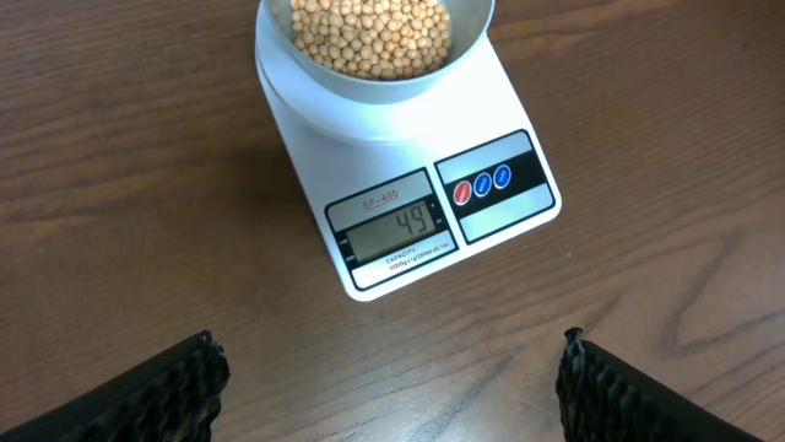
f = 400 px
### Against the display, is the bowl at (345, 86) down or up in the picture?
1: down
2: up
2

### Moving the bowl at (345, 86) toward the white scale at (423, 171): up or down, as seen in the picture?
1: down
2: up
1

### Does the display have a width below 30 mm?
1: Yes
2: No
1

